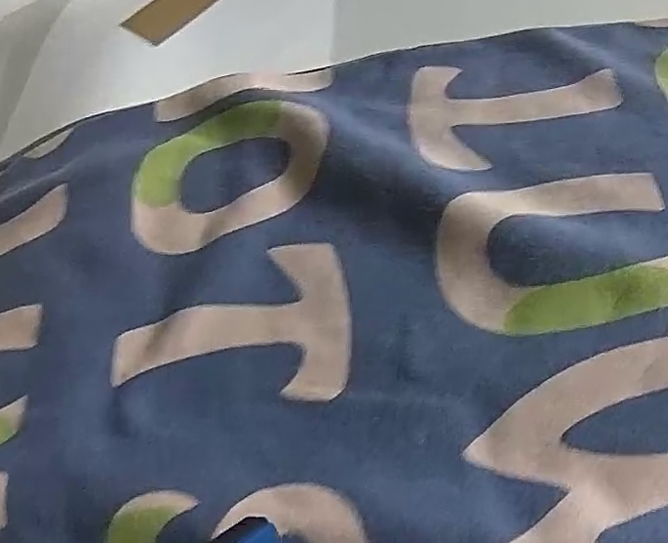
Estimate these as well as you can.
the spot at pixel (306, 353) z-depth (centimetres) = 19.9
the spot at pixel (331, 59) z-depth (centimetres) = 28.3
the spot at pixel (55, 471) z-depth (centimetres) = 18.9
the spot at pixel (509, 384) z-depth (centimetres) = 17.9
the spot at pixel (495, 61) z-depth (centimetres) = 25.8
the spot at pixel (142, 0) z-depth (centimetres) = 36.2
